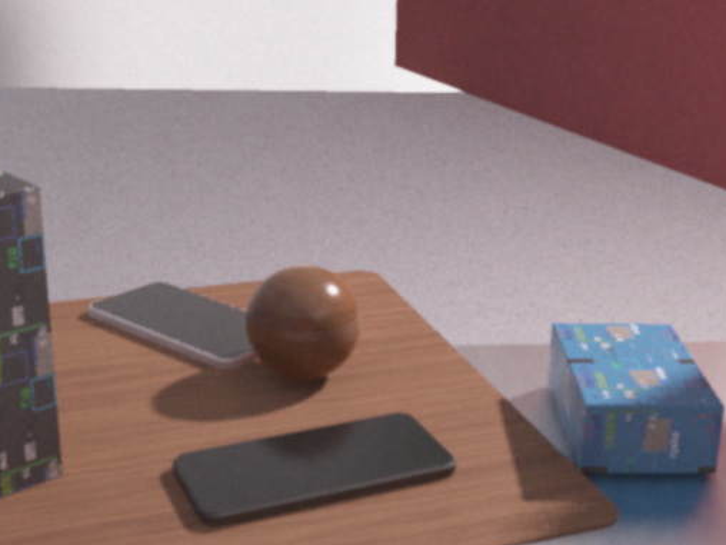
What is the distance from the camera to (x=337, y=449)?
0.65 metres

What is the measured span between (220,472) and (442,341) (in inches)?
9.35

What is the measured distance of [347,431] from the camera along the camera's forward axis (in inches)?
26.54

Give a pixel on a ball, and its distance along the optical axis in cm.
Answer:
(303, 322), 71.5 cm

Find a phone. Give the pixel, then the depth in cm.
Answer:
[309,468], 63.4 cm

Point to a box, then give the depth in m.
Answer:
(633, 399), 0.639 m

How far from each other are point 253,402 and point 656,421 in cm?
24.4

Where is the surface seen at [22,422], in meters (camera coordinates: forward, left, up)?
(0.615, 0.175, -0.077)

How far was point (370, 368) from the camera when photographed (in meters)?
0.78

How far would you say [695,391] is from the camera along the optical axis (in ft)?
2.13

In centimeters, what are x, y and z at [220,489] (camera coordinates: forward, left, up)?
(61.2, 7.3, -11.2)

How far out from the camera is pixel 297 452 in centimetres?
65.0

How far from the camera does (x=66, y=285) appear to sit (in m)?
2.85

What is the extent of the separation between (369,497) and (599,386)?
14.3 centimetres

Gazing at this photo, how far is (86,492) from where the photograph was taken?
625 mm

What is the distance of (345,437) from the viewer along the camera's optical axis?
668 mm
